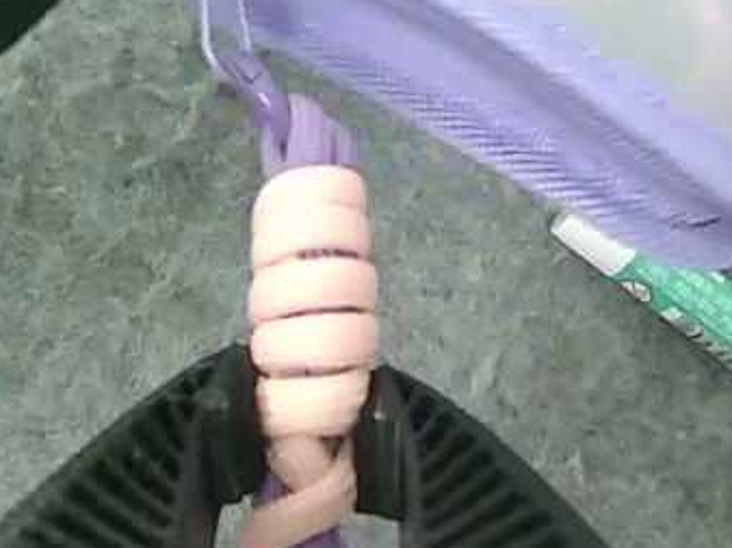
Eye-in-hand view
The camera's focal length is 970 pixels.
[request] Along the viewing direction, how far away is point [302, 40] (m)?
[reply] 0.163 m
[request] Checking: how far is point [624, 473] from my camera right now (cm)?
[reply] 27.9 cm
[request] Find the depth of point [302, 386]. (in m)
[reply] 0.123 m
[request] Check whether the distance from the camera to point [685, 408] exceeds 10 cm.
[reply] yep
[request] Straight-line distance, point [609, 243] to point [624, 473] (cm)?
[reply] 6.6 cm
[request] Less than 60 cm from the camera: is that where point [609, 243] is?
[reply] yep
